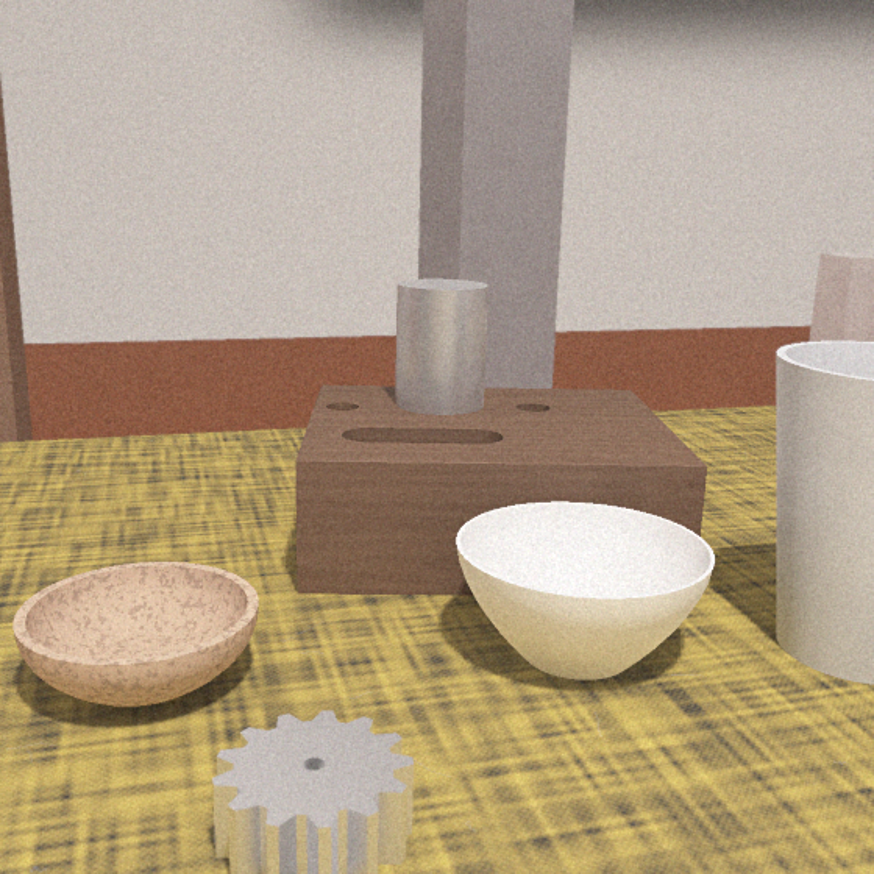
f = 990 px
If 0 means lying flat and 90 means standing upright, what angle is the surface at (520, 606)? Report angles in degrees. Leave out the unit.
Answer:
72
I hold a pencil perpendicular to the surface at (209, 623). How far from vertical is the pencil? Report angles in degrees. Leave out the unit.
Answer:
46
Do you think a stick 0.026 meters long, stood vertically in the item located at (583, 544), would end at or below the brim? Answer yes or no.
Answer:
Yes.
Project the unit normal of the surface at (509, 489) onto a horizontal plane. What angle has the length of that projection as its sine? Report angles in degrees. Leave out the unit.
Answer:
90
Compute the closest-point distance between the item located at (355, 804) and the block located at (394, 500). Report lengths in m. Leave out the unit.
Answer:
0.128
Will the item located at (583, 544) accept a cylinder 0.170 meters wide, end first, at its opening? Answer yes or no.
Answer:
No.
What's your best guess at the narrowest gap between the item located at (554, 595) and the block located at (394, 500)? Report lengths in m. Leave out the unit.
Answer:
0.004
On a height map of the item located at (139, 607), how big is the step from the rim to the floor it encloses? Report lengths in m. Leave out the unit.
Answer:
0.022
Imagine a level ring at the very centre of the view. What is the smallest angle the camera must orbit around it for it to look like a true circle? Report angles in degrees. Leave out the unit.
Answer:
74
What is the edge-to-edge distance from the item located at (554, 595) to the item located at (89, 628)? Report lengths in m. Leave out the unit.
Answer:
0.072
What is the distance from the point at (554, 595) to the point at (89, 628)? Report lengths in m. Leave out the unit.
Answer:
0.169
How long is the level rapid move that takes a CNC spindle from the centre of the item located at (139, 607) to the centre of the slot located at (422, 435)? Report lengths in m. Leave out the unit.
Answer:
0.150
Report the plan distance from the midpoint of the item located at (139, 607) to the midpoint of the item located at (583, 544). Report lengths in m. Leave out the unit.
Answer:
0.157
